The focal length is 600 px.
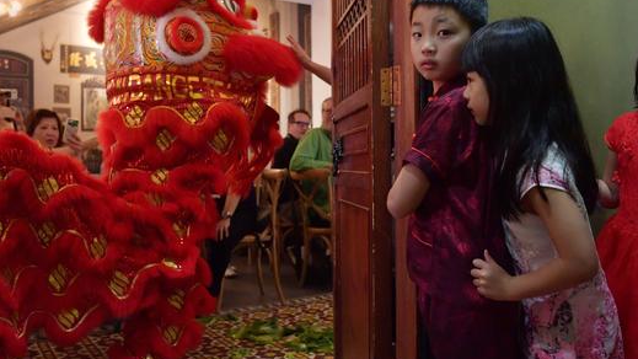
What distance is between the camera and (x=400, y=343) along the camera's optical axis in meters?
1.54

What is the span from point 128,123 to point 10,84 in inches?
172

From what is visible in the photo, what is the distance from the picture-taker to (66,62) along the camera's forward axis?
20.5ft

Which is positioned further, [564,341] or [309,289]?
[309,289]

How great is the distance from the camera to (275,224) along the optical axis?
4.09 m

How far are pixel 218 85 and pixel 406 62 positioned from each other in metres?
1.12

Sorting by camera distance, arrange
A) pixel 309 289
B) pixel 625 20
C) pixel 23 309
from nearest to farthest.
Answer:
pixel 625 20, pixel 23 309, pixel 309 289

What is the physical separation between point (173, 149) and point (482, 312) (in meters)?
1.55

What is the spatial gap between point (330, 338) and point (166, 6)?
189cm

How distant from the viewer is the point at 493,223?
113 centimetres

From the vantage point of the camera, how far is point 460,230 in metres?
1.14

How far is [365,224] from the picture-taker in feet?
5.75

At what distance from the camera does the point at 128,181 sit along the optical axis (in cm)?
232

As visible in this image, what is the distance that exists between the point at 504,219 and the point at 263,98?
67.2 inches

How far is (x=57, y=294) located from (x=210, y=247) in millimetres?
1555

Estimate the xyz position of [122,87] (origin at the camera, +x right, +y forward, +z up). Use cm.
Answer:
(-77, 237, 36)

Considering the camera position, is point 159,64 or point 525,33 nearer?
point 525,33

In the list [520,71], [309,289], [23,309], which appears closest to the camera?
[520,71]

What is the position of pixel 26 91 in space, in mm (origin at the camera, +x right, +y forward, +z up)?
(-2923, 6074, 878)

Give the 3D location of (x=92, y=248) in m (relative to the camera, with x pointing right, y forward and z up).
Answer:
(-0.83, 2.20, -0.25)

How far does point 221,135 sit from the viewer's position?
2418mm

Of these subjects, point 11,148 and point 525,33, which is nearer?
point 525,33

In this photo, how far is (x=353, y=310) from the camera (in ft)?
6.48
